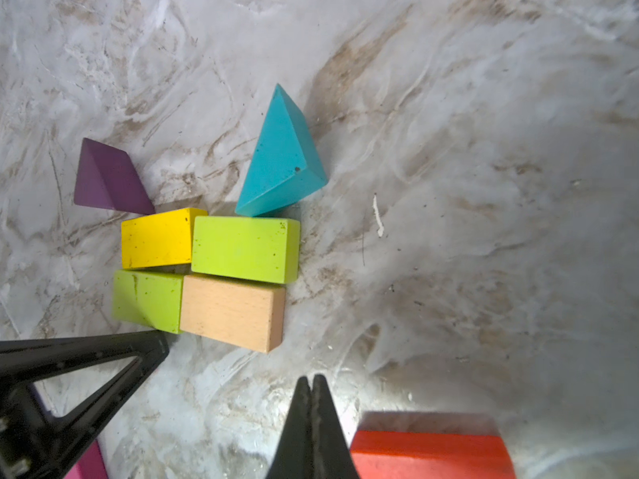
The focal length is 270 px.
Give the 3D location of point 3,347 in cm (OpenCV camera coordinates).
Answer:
(-15.2, 4.9, 12.4)

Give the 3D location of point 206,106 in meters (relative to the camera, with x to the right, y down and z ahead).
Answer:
(-0.073, -0.080, 0.170)

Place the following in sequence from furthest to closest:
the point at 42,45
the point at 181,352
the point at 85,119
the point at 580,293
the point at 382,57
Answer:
the point at 42,45
the point at 85,119
the point at 181,352
the point at 382,57
the point at 580,293

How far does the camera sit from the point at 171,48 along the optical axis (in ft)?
0.602

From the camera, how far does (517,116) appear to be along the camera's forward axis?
0.364ft

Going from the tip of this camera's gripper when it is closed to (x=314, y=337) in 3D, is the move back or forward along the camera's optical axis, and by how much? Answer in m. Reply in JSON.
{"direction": "forward", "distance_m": 0.042}

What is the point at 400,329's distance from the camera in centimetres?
12.3

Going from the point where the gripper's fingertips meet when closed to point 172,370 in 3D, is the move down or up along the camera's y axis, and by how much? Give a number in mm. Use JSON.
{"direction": "down", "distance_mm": 29}

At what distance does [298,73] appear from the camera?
147 mm

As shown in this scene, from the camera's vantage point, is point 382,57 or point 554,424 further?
point 382,57

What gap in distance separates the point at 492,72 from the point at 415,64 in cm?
3.2

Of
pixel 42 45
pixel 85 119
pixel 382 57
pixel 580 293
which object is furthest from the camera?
pixel 42 45

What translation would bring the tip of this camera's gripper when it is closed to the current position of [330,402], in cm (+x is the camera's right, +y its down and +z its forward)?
(0.5, -0.4, -1.4)

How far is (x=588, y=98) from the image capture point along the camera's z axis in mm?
103

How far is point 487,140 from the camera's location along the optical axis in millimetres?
114

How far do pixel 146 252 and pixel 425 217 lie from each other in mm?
160

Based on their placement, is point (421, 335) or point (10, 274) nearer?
point (421, 335)

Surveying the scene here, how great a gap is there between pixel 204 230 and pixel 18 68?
308 mm

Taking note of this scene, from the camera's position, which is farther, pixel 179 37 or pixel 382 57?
pixel 179 37

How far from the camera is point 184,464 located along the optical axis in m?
0.164

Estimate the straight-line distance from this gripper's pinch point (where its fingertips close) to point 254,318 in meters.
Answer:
0.051

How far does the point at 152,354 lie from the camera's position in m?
0.156

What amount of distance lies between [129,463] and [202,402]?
0.263ft

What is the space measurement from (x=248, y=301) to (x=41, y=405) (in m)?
0.111

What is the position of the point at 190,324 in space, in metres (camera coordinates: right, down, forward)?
(-0.072, 0.044, 0.148)

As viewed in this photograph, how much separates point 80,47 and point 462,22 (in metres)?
0.295

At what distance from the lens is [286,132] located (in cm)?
11.5
